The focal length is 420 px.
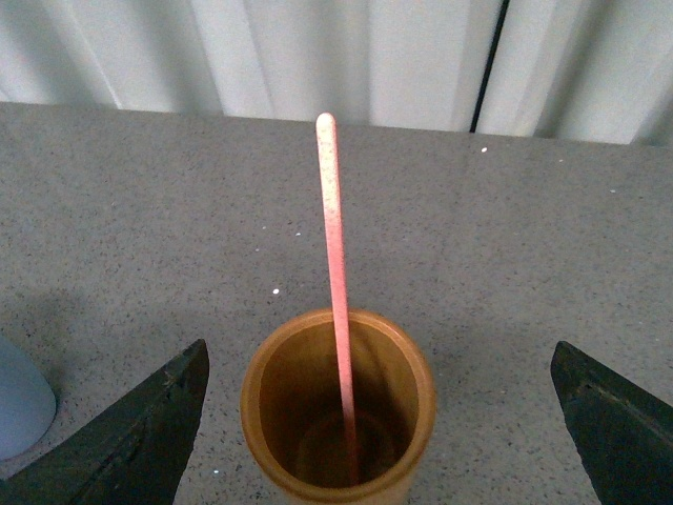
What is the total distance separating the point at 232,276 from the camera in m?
0.373

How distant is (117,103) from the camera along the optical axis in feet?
1.852

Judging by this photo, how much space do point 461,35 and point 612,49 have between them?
0.521 ft

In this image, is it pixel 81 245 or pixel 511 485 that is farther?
pixel 81 245

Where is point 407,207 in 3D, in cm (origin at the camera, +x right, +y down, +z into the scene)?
(7.1, -5.0, 41.9)

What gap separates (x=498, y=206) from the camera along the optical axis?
16.34 inches

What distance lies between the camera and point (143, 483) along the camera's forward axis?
2.91 inches

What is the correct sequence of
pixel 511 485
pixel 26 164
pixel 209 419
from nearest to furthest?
pixel 511 485 → pixel 209 419 → pixel 26 164

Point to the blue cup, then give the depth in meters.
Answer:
(19,400), 0.258 meters

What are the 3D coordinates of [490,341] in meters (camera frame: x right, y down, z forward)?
(0.119, 0.065, 0.324)

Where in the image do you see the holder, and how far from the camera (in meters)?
[255,416], 0.171 meters

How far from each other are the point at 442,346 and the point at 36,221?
42.3 centimetres

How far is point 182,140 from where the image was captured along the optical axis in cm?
50.9

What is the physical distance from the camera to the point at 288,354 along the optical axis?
19.7 centimetres

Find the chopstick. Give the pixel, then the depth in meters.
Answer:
[334,264], 0.173 meters

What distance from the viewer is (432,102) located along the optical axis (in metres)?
0.475

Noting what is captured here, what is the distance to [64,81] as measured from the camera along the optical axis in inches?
22.97

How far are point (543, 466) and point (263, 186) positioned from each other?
13.70 inches

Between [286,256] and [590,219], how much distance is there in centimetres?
29.3

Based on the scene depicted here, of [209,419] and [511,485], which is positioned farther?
[209,419]
